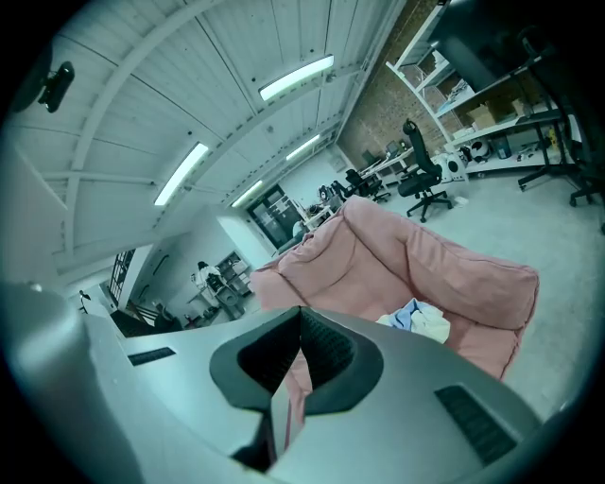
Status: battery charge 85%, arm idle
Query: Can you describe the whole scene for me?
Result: A pink upholstered seat with some crumpled cloth on it stands in a large room with a pale floor and a white ceiling with long lights. Behind it are desks, black office chairs and white shelves near a brick wall. Parts of a gripper fill the bottom of the view.
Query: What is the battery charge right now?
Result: The battery charge is 85%.
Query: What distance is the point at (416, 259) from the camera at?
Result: About 0.39 m.
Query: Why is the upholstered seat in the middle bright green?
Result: It isn't green; it's pink.
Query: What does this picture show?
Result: It shows a wide-angle view past a gripper toward a pink upholstered seat with crumpled cloth on it in a workshop-like office.
